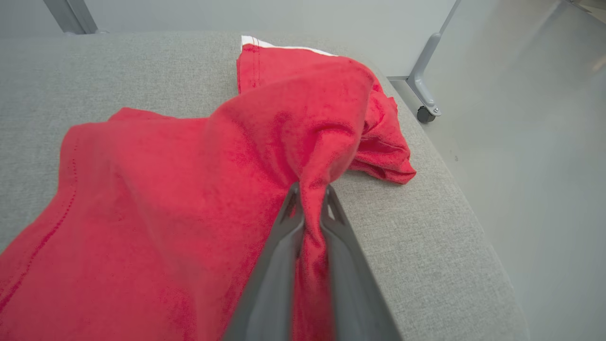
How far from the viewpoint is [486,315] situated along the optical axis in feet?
0.532

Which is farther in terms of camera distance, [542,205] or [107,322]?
[542,205]

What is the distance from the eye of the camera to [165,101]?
22.4 centimetres

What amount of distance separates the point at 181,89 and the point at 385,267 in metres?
0.250

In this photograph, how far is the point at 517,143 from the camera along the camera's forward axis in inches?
35.85

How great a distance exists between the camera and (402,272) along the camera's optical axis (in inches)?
6.85

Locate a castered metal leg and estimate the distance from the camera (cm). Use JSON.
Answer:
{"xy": [423, 90], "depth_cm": 87.2}

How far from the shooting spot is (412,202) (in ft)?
0.684

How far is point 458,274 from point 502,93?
4.274 ft

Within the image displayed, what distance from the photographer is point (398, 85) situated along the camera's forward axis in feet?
3.085

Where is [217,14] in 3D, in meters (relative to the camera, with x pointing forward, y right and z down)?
(0.560, -0.210, -0.377)

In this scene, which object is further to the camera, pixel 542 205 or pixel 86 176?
pixel 542 205

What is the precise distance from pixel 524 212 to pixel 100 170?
3.437ft

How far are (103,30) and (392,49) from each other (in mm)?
801

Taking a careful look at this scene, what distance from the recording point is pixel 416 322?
156 mm

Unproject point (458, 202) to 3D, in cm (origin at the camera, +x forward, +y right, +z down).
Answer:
(21.5, 14.4, 3.1)

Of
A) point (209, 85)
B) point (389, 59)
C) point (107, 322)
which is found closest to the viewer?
point (107, 322)

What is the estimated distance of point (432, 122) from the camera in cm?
95.3
